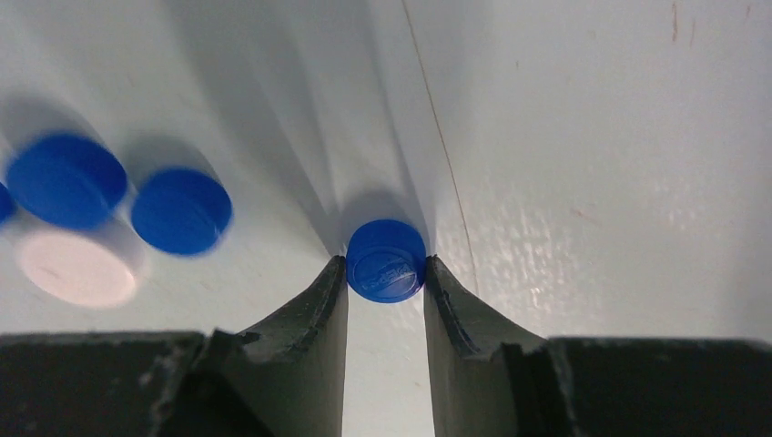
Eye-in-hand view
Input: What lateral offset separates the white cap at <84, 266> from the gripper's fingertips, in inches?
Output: 4.3 in left
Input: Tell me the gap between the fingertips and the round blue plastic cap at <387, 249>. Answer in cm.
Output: about 1.7 cm
